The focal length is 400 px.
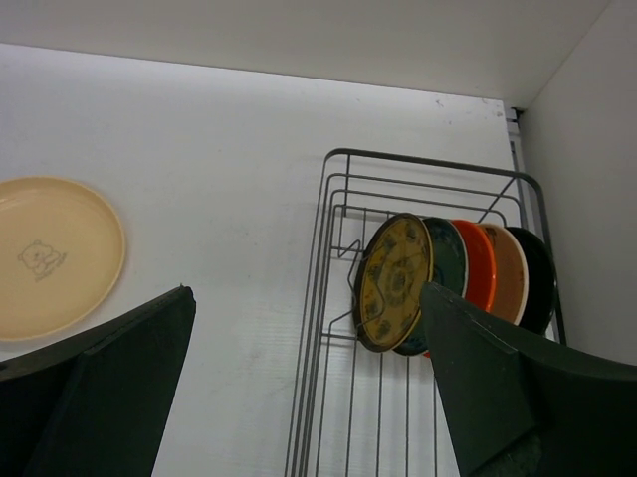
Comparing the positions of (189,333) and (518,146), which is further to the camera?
(518,146)

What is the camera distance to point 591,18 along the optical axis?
50.6 cm

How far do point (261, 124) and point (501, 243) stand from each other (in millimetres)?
374

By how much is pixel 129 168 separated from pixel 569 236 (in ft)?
1.988

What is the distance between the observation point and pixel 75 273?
0.466 metres

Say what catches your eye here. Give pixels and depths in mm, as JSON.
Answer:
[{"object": "upright plates", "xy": [393, 283], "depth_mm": 424}]

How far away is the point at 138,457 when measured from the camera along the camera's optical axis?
0.104m

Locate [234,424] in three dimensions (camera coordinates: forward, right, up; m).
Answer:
(0.417, -0.092, -0.196)

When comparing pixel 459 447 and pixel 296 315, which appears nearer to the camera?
pixel 459 447

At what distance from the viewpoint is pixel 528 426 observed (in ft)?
0.236

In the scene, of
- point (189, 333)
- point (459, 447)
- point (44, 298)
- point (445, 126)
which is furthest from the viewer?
point (445, 126)

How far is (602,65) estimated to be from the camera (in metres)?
0.494

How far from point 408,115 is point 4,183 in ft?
1.841

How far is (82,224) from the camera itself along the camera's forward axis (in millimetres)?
491

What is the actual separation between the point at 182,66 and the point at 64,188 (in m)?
0.269

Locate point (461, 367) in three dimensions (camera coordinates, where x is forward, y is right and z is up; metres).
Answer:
(0.106, 0.038, -0.034)

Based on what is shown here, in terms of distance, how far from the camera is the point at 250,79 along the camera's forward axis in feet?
2.037

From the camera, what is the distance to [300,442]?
1.360 ft
